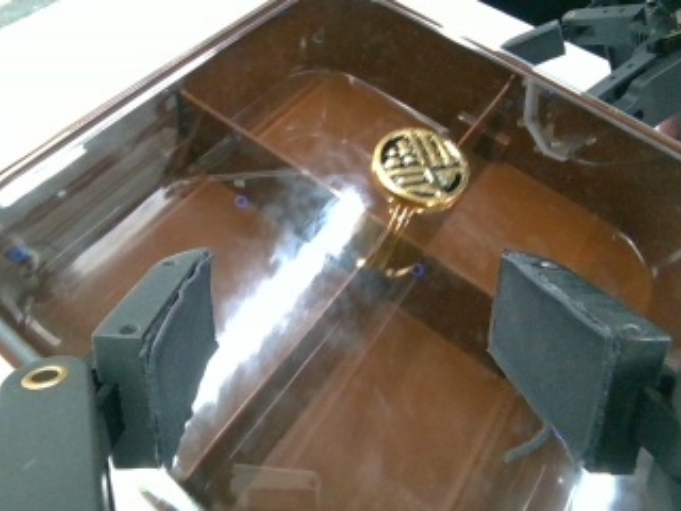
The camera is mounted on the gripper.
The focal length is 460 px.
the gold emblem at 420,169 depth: 158 mm
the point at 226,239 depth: 233 mm
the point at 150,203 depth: 237 mm
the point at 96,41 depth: 313 mm
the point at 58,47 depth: 306 mm
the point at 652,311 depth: 236 mm
